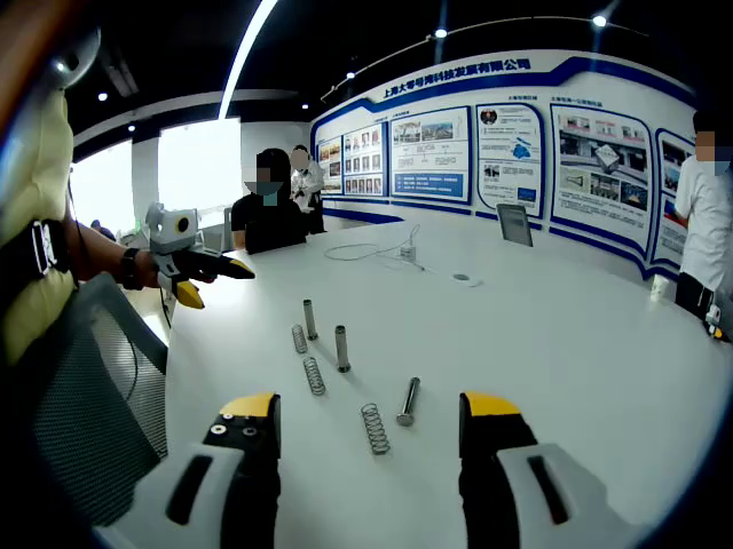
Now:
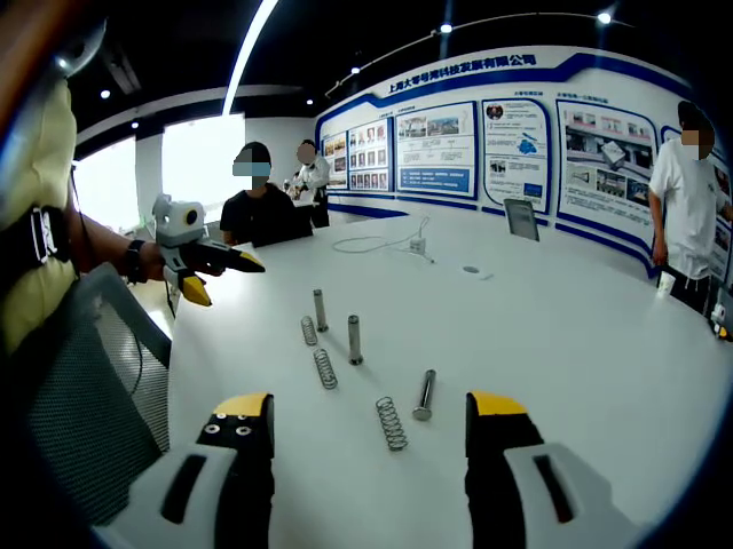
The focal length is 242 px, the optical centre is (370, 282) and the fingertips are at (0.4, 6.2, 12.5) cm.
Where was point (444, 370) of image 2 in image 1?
[427, 377]
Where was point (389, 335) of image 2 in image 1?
[376, 343]
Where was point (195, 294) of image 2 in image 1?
[189, 298]
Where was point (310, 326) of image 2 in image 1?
[301, 334]
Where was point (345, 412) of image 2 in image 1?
[332, 417]
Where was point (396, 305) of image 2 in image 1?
[384, 314]
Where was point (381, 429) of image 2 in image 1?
[366, 434]
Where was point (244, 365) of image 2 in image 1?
[238, 371]
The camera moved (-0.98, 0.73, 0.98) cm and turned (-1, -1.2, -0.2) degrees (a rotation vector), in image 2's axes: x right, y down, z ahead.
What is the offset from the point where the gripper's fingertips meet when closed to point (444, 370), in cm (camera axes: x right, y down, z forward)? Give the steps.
In image 1: (427, 377)
Lens distortion: too large to triangulate
Estimated depth ~ 24.5 cm
Right of the camera ~ 8.1 cm
Down from the camera ~ 9.6 cm
Offset = (right, down, depth) - fingertips = (8.1, 9.6, 24.5) - (0.4, 6.2, 12.5) = (7.7, 3.4, 12.0) cm
Would closing now pinch that exact spot? no
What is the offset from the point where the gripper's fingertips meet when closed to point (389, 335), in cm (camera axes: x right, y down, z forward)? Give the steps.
In image 1: (376, 343)
Lens distortion: small
Without the rotation = (376, 343) rotated by (1, 1.2, 0.2) degrees = (381, 339)
Parallax in x = 381 - 389 = -8 px, too small to triangulate
Estimated depth ~ 30.9 cm
Right of the camera ~ 2.5 cm
Down from the camera ~ 6.9 cm
Offset = (right, down, depth) - fingertips = (2.5, 6.9, 30.9) - (0.4, 6.2, 12.5) = (2.1, 0.7, 18.4) cm
Would closing now pinch that exact spot? no
